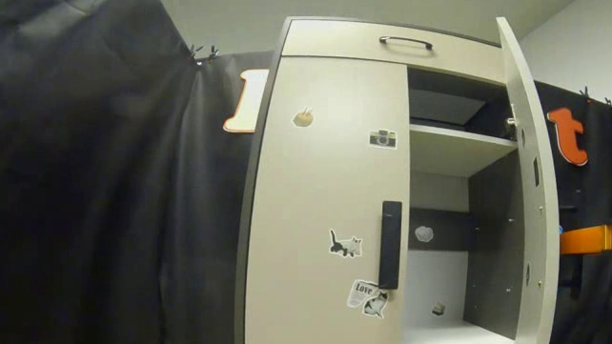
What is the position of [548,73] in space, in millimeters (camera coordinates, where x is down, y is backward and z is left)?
(-807, -1365, -1431)

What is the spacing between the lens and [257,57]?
1114mm

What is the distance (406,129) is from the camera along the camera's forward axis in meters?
0.50

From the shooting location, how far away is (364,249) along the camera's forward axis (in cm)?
43.2

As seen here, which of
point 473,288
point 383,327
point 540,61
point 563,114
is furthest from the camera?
point 540,61

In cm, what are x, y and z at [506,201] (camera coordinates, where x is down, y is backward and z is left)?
(5.1, -53.0, -41.2)

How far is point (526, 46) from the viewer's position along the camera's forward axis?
1584 mm

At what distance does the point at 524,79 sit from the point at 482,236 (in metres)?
0.44

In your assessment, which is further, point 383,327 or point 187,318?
point 187,318

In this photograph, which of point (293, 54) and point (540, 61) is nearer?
point (293, 54)

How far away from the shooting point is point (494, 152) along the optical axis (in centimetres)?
55.6

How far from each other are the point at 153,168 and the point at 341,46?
652mm

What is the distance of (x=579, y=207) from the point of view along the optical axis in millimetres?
729

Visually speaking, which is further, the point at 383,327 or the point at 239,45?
the point at 239,45

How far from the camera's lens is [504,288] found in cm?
47.5

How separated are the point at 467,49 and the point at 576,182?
683 mm

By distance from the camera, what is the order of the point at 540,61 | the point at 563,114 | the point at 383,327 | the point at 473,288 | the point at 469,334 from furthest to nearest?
the point at 540,61 > the point at 563,114 > the point at 473,288 > the point at 469,334 > the point at 383,327

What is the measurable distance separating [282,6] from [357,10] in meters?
0.51

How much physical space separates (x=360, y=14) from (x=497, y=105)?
1.71 m

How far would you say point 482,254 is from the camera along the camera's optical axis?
2.001 ft

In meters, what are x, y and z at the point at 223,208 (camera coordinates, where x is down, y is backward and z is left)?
(0.119, -0.916, 0.257)

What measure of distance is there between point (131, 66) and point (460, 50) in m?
0.80

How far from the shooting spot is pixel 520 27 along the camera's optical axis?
156.1 cm
